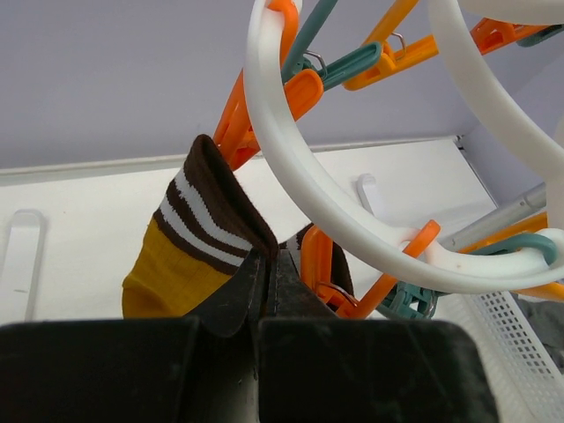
The actual distance between the spot at (256, 70) and the spot at (415, 115) is close to 687 millimeters.
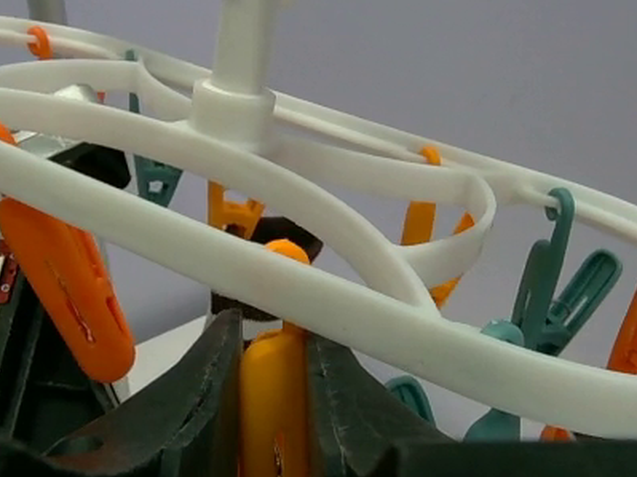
The actual distance between the spot at (334, 233) and the spot at (94, 206) is close to 52 millimeters.
